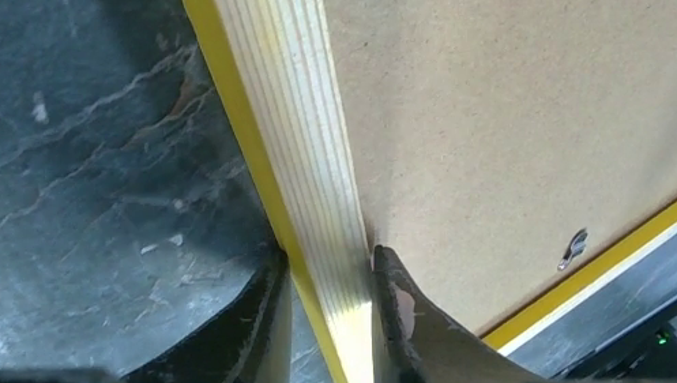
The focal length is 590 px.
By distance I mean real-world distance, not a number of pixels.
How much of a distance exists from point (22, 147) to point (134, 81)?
0.020 metres

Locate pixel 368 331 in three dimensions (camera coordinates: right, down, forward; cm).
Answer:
(0.9, 4.2, 17.9)

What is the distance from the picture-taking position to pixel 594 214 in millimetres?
238

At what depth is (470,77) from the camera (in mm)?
135

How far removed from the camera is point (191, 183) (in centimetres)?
11.6

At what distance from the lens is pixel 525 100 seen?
15.2cm

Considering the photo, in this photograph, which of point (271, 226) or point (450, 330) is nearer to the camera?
point (450, 330)

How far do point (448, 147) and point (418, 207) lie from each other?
0.020 m

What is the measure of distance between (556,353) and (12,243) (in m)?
0.363

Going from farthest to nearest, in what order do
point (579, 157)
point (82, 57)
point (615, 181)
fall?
point (615, 181) → point (579, 157) → point (82, 57)

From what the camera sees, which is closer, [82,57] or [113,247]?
[82,57]

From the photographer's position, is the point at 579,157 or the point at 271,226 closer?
the point at 271,226

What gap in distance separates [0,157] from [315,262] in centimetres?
7.2

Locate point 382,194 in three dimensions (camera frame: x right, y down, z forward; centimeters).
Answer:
(1.1, 0.1, 14.7)

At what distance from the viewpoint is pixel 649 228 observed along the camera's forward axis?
28.5 cm

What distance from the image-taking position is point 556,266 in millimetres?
254

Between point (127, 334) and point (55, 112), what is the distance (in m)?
0.064

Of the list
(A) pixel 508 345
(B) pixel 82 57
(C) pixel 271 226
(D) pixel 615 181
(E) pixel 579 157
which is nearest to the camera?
(B) pixel 82 57

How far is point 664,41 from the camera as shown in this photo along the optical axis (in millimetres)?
171

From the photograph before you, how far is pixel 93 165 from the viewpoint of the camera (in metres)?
0.101

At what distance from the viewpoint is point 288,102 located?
105 mm

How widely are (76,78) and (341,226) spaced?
0.068 metres

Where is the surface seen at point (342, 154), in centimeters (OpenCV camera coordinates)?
(0.1, -0.8, 12.2)
